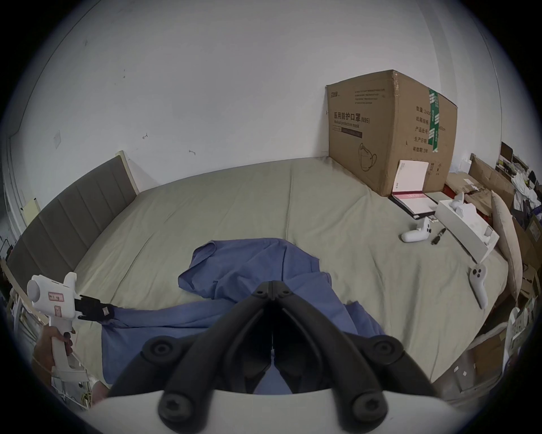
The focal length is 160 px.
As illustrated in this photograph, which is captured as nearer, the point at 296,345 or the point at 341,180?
the point at 296,345

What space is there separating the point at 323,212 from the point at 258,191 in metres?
0.29

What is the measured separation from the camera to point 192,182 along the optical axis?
35.21 inches

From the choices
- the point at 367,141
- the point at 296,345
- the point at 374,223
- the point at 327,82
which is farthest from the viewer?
the point at 327,82

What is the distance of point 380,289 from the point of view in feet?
0.85

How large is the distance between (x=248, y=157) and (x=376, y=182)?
772mm

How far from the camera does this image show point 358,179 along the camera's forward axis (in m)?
0.68

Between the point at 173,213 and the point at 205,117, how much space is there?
24.93 inches

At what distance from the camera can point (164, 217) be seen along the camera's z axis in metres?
0.59

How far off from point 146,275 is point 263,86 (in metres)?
1.07

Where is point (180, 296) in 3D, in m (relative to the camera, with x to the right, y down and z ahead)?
(-0.205, 0.180, 0.299)

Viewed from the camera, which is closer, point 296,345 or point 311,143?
point 296,345

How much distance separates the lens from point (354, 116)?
59.9 centimetres

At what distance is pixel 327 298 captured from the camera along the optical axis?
0.805 feet

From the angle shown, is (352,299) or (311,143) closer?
(352,299)

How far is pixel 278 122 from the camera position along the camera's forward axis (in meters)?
0.89

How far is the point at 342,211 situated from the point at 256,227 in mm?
277

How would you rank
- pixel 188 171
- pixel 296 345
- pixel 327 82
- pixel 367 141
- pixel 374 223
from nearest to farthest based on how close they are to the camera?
pixel 296 345
pixel 374 223
pixel 367 141
pixel 327 82
pixel 188 171

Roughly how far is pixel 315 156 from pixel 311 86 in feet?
1.58

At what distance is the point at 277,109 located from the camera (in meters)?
0.84

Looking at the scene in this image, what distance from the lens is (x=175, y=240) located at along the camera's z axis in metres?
0.46

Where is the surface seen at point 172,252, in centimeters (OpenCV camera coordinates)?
(-29.4, 10.5, 41.7)

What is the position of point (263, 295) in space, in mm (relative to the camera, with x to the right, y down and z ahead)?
(-4, 46, 89)
